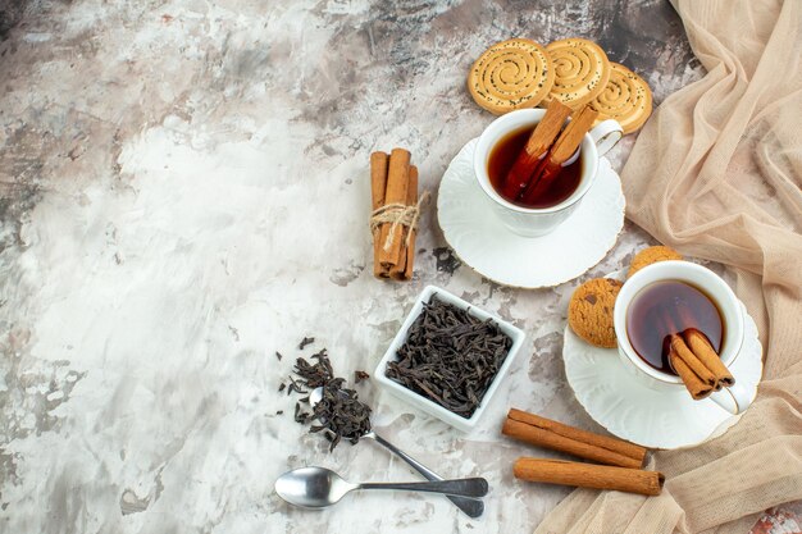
Distance between the white saucer near (652, 405) and the white teacup near (728, 316) please
Give it in cm. Leave out the unit. 7.7
Any idea how far the silver spoon near (337, 488) is from the white ceramic bowl near (432, 404) (cm)? Leave out the unit. 8.5
Range to the silver spoon near (337, 488) (cm)? Leave out the unit. 84.3
Am I right that the white teacup near (728, 316) is wider than 13 cm? Write 1 for yes and 0 for no. 0
Would you mind estimating how wide the cinnamon stick near (589, 475) is (cm)? Leave out the unit. 1.5
Estimate the white ceramic bowl's real width, not how big it looks in the image. Give it in cm. Leave out the unit. 8.0
